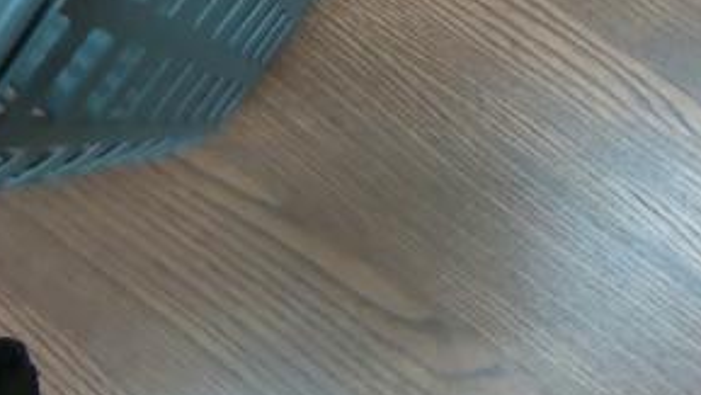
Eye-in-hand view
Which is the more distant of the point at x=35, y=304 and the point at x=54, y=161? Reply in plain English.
That would be the point at x=35, y=304.
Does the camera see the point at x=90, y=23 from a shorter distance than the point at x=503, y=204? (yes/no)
yes
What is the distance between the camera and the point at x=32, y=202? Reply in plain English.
43.3 cm from the camera.
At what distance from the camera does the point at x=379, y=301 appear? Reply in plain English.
It's about 40.2 cm away.
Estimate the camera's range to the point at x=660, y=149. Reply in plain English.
Its depth is about 37.7 cm.
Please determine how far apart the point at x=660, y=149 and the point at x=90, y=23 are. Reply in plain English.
It comes to 28.6 cm.
